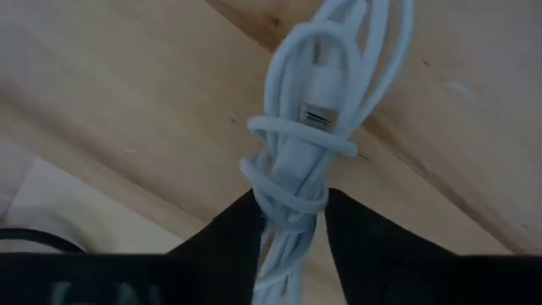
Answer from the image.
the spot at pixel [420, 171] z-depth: 4.9 inches
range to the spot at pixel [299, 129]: 3.7 inches
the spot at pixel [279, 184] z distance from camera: 3.9 inches
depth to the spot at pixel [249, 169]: 4.0 inches
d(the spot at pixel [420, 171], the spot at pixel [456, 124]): 1.0 inches
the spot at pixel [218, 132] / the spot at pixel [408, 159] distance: 3.3 inches
